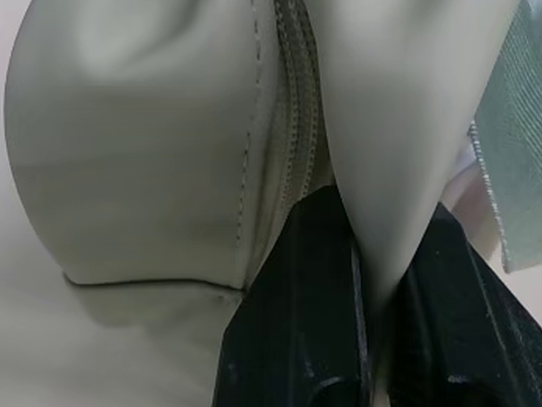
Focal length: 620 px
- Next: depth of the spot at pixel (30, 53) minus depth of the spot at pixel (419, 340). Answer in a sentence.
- How much farther the spot at pixel (30, 53) is than the spot at pixel (419, 340) from the camera: 2.7 centimetres.
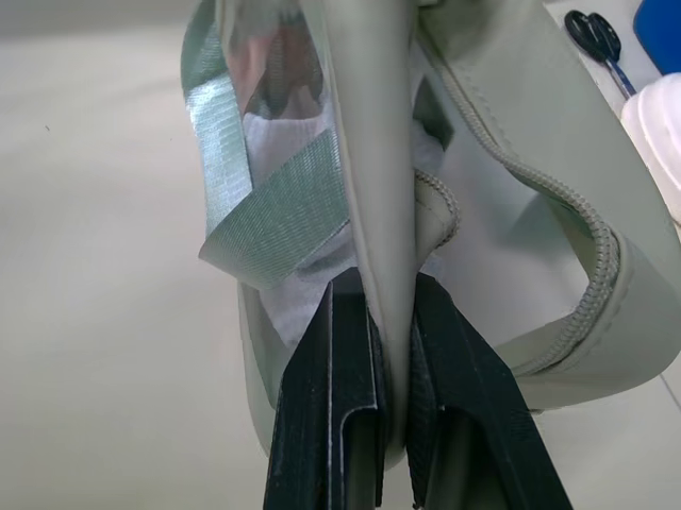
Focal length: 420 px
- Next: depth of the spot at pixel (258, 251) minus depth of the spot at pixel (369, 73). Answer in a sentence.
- How much farther the spot at pixel (258, 251) is than the spot at pixel (369, 73) from the camera: 4.7 centimetres.
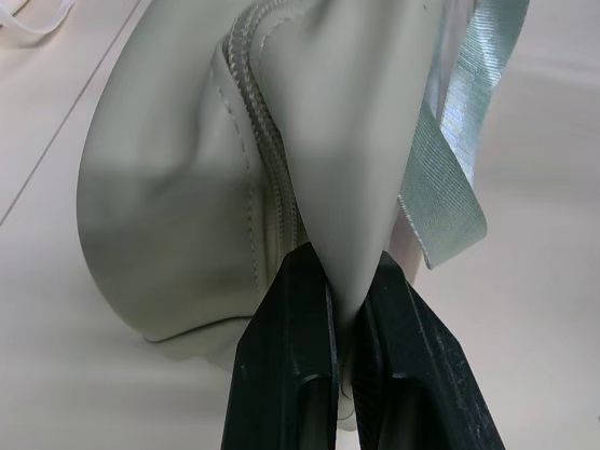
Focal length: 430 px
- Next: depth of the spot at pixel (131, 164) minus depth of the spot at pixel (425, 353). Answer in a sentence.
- How much farther the spot at pixel (131, 164) is than the spot at pixel (425, 353) from the camera: 2.4 centimetres.
